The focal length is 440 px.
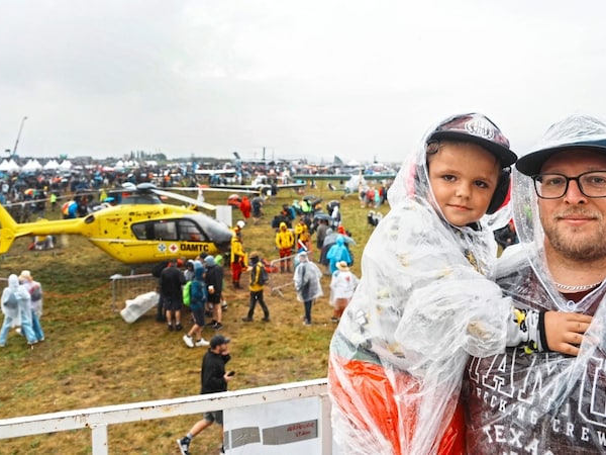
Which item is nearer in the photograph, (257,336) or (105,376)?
(105,376)

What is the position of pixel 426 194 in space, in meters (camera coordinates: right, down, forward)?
(0.51, -0.13, 1.80)

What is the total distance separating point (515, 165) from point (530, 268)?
1.38 ft

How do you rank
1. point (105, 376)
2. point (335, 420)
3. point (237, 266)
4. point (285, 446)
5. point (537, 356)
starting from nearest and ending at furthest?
1. point (537, 356)
2. point (335, 420)
3. point (285, 446)
4. point (105, 376)
5. point (237, 266)

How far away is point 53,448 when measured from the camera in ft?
18.4

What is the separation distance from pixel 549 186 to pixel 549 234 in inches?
6.8

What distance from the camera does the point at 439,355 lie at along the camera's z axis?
1.44 m

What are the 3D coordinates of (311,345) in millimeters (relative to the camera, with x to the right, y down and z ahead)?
(171, 2393, 8845)

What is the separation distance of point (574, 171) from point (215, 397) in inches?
72.6

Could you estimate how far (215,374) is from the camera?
5449mm

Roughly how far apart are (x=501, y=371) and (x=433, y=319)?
0.33m

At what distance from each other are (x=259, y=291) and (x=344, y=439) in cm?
827

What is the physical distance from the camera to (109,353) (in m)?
8.51

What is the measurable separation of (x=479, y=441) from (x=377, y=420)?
0.36 meters

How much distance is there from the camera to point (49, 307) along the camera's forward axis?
11.1 metres

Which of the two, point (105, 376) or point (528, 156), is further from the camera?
point (105, 376)

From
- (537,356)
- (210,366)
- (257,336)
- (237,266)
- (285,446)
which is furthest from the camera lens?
(237,266)

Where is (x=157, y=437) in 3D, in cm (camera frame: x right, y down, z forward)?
(-196, 281, 583)

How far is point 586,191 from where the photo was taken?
1.48m

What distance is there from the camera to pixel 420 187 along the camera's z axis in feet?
5.97

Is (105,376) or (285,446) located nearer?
(285,446)

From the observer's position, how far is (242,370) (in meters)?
7.78

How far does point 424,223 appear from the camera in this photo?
157cm
